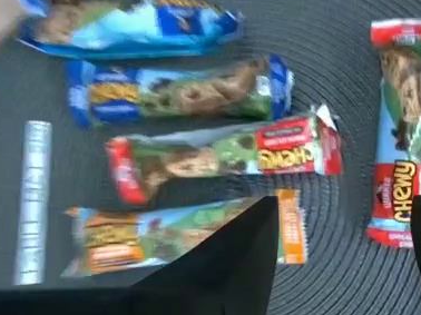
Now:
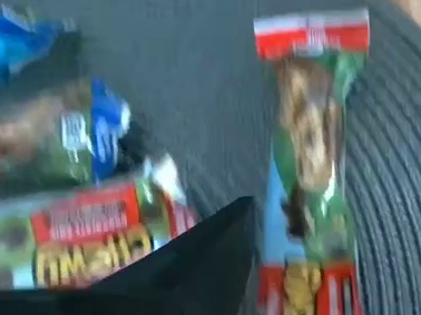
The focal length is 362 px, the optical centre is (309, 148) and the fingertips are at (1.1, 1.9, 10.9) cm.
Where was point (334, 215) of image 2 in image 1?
out of view
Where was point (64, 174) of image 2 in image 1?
[257, 109]
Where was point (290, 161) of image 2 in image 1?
[397, 107]
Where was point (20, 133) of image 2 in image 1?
[235, 85]
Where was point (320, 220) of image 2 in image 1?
[415, 142]
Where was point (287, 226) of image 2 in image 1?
[396, 143]
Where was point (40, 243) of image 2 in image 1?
[260, 148]
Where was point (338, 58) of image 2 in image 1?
out of view
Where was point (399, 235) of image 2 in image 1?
out of view
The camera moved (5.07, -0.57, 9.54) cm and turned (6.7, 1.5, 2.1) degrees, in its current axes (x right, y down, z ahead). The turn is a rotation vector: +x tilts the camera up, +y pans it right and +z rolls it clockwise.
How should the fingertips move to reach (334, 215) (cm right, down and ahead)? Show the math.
In image 1: out of view, so can't triangulate
Estimated depth ≈ 10.9 cm
Right of the camera = (x − centre x) × depth / focal length = (334 − 309) × 10.9 / 362 = 0.8 cm
Down from the camera = (y − centre y) × depth / focal length = (215 − 148) × 10.9 / 362 = 2.0 cm
Offset = (right, down, depth) − fingertips = (0.8, 2.0, 10.9) − (1.1, 1.9, 10.9) = (-0.3, 0.1, 0.0) cm
If I closed now, would that point be between the fingertips? yes
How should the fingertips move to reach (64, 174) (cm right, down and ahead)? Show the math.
In image 1: (257, 109)
Lens distortion: small
With the camera's turn undone = (257, 109) rotated by (-6.7, -1.5, -2.1) degrees = (247, 154)
Parallax in x = 247 − 64 = 183 px
Pixels from centre = 247 − 309 = -62 px
Depth = (focal length × move right − pixels from centre × move ahead) / parallax = (362 × 5.07 − (-62) × 9.54) / 183 = (1835.34 − (-591.48)) / 183 = 2426.82 / 183 = 13.3 cm
Right of the camera = (x − centre x) × depth / focal length = (64 − 309) × 13.3 / 362 = -9.0 cm
Down from the camera = (y − centre y) × depth / focal length = (174 − 148) × 13.3 / 362 = 1.0 cm
Offset = (right, down, depth) − fingertips = (-9.0, 1.0, 13.3) − (1.1, 1.9, 10.9) = (-10.1, -0.9, 2.4) cm
If I closed now, would that point be between the fingertips? no
